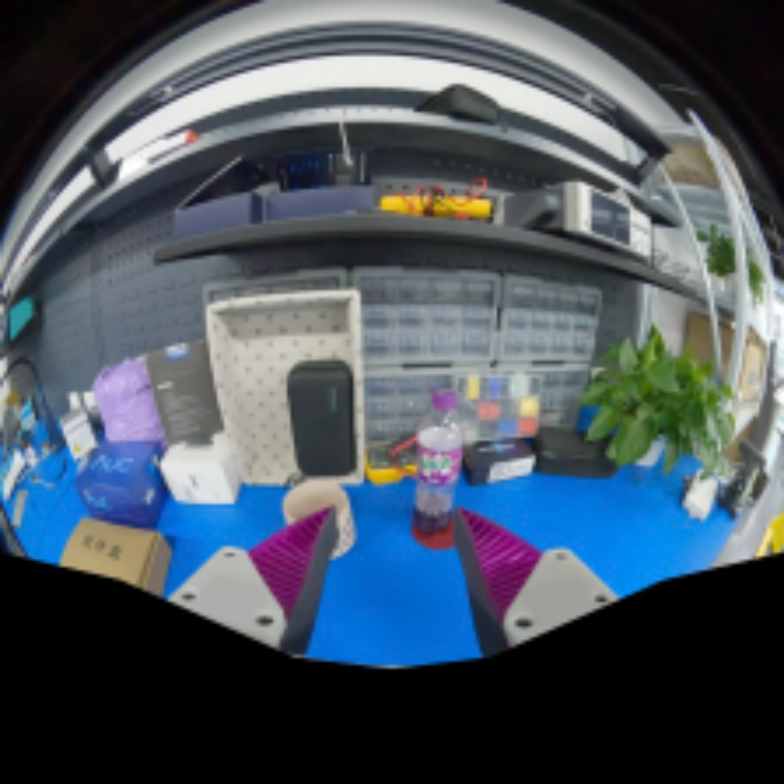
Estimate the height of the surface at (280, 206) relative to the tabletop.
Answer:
19.7 inches
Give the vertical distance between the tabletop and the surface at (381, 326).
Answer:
10.9 inches
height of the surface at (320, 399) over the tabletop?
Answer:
7.1 inches
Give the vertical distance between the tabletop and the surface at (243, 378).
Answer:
7.7 inches
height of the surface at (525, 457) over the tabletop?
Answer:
1.9 inches
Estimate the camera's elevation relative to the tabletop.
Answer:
15.2 inches
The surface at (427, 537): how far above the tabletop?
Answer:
0.0 inches
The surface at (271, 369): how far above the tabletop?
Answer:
8.3 inches
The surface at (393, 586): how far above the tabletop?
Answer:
0.0 inches
